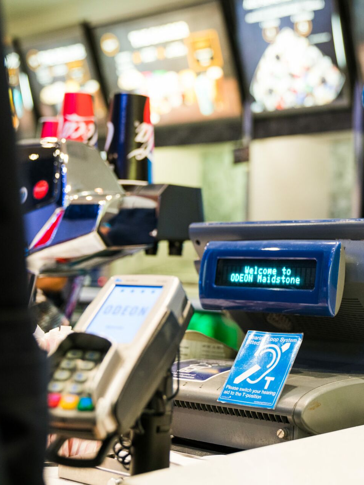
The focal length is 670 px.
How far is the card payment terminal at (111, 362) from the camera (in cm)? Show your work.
Endpoints: (129, 274), (99, 465)
Physical size ≈ 18.2 cm
Size in pixels = sqrt((129 - 99)^2 + (465 - 274)^2) = 193 px
Depth = focal length * physical size / size in pixels = 670 * 18.2 / 193 = 63.2 cm
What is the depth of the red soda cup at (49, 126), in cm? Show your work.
Endpoints: (49, 116), (49, 137)
Physical size ≈ 4.1 cm
Size in pixels = 137 - 116 = 21 px
Depth = focal length * physical size / size in pixels = 670 * 4.1 / 21 = 130.8 cm
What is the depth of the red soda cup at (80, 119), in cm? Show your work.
Endpoints: (78, 92), (78, 141)
Physical size ≈ 9.5 cm
Size in pixels = 141 - 92 = 49 px
Depth = focal length * physical size / size in pixels = 670 * 9.5 / 49 = 129.9 cm
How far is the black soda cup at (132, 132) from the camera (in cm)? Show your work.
Endpoints: (134, 93), (126, 179)
Physical size ≈ 16.4 cm
Size in pixels = sqrt((134 - 126)^2 + (179 - 93)^2) = 86 px
Depth = focal length * physical size / size in pixels = 670 * 16.4 / 86 = 127.8 cm
